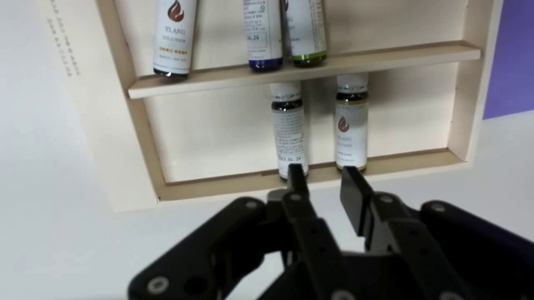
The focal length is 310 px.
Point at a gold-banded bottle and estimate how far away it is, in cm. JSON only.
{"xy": [353, 133], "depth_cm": 23.1}
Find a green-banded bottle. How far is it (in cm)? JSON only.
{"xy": [308, 31], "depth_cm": 20.1}
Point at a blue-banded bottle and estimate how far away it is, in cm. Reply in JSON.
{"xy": [263, 29], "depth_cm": 19.6}
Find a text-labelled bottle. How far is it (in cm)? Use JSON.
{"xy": [290, 131], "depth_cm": 23.1}
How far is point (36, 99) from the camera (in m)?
0.226
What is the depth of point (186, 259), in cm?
8.9
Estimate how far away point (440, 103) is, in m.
0.248
